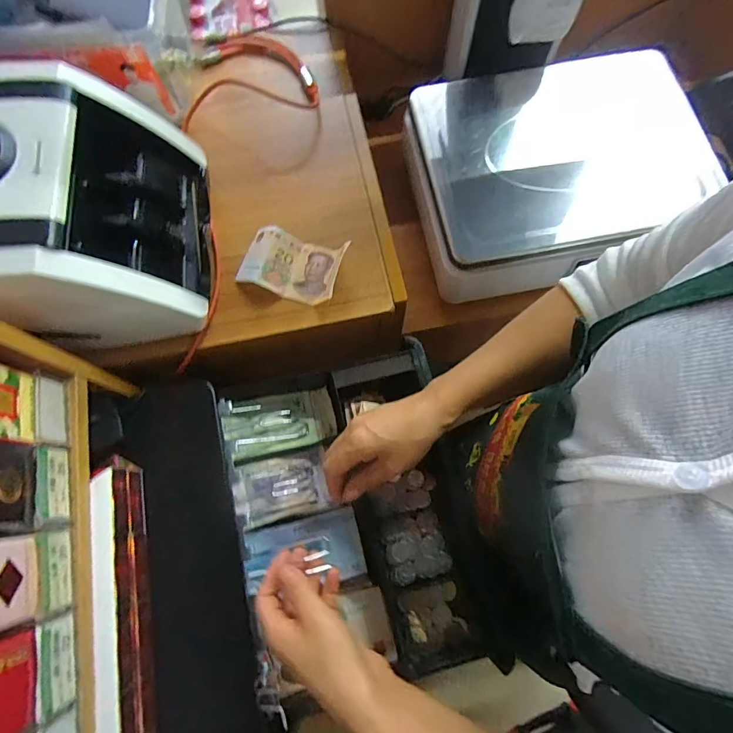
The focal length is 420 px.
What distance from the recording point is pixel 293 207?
0.496 metres

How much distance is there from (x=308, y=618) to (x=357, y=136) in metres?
0.517

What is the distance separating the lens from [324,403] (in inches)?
19.55

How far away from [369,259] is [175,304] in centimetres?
20.6

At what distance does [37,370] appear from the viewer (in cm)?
33.5

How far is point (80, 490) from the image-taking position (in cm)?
34.1

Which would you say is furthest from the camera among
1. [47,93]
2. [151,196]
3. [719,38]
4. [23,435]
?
[719,38]

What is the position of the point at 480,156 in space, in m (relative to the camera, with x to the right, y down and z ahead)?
(0.137, -0.254, 0.504)

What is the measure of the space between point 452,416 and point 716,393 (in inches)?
8.15

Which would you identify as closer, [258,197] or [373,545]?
[373,545]

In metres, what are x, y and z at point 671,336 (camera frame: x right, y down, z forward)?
(0.141, -0.014, 0.193)

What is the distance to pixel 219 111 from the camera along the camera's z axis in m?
0.521

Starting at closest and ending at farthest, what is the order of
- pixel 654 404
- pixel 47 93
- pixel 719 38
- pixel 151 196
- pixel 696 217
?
pixel 654 404
pixel 696 217
pixel 47 93
pixel 151 196
pixel 719 38

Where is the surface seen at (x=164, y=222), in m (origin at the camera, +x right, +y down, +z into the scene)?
(-0.215, -0.154, 0.446)

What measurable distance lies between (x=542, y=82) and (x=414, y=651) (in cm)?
69.7

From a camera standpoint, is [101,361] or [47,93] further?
[101,361]

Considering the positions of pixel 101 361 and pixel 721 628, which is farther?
pixel 101 361

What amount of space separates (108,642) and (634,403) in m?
0.401

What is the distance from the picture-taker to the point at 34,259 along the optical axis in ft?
1.042

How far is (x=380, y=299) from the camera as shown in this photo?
0.455 m

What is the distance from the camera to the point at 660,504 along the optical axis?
0.568ft

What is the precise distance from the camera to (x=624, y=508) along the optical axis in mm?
188

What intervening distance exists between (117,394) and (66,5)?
49.0 centimetres
